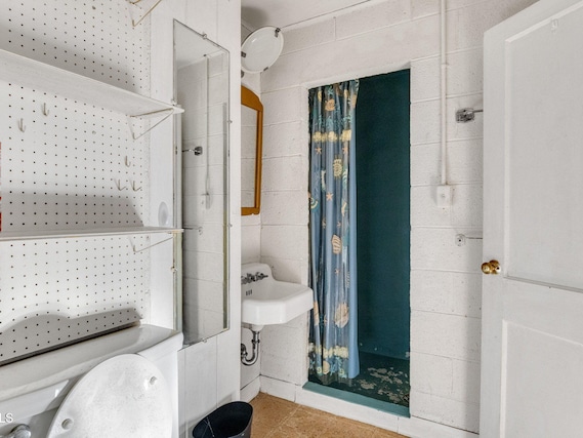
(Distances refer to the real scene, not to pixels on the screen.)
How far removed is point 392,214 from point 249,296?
1.36 meters

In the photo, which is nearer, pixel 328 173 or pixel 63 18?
pixel 63 18

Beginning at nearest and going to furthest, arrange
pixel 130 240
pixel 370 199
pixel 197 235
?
pixel 130 240
pixel 197 235
pixel 370 199

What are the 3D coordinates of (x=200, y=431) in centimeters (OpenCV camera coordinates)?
(-38, 88, 145)

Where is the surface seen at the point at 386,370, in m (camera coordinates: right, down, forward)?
(0.69, 1.09, 2.53)

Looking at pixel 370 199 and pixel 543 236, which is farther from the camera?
pixel 370 199

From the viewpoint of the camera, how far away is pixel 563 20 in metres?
1.28

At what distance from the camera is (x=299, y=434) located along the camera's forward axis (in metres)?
1.88

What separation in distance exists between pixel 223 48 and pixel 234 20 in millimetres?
172

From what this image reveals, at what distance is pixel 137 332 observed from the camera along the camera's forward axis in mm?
1225

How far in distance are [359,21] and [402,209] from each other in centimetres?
134

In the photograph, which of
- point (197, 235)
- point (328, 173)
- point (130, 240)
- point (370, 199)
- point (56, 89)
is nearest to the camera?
point (56, 89)

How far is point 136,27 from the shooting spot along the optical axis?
4.25ft

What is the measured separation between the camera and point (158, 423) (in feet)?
3.49

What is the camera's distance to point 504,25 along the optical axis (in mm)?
1477

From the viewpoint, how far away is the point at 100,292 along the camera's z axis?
1.19 metres

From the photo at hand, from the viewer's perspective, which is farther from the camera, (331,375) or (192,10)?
(331,375)

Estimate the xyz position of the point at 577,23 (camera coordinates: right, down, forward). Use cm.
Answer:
(100, -69, 124)

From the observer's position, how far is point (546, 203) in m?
1.34

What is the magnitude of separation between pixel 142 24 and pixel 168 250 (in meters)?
0.87

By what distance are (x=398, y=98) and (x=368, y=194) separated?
76 cm

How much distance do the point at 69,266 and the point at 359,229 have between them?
85.1 inches

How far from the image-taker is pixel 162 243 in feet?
4.50
